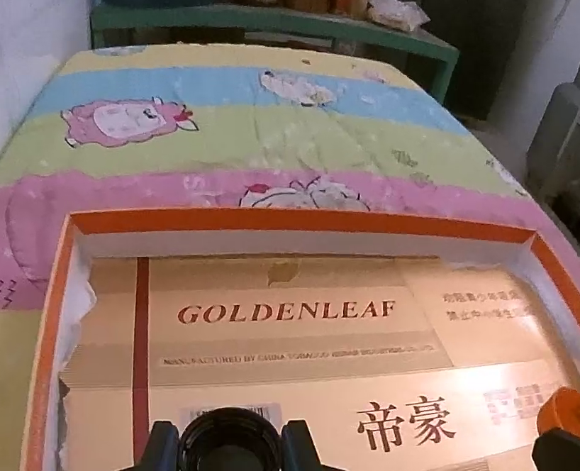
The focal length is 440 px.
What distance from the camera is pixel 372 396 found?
0.179m

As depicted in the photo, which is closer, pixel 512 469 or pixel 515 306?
pixel 512 469

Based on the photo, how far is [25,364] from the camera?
0.163m

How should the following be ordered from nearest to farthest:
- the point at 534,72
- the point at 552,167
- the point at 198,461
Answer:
the point at 198,461 < the point at 552,167 < the point at 534,72

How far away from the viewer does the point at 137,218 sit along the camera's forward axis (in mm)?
209

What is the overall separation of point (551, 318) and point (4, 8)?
507mm

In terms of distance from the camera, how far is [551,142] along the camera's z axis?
1.430m

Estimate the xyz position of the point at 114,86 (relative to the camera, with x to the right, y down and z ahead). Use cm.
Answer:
(-18.0, -16.8, 42.5)

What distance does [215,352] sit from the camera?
0.607ft

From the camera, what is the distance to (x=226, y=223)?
0.735 feet

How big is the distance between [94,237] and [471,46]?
2.145 m

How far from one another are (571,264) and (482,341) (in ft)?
0.590

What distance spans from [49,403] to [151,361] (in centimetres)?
4.9

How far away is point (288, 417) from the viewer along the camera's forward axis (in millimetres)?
163

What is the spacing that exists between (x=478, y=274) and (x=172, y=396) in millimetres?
209

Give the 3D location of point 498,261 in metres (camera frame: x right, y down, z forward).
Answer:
(0.146, 0.012, 0.281)

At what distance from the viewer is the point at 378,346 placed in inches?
8.04

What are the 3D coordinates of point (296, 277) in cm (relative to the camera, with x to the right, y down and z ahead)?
(0.3, 2.2, 23.2)

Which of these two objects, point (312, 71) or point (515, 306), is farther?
point (312, 71)

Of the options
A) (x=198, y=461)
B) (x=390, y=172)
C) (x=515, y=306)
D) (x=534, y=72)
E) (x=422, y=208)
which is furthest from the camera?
(x=534, y=72)

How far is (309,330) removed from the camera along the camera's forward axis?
0.673 ft

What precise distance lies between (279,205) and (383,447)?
0.551 ft
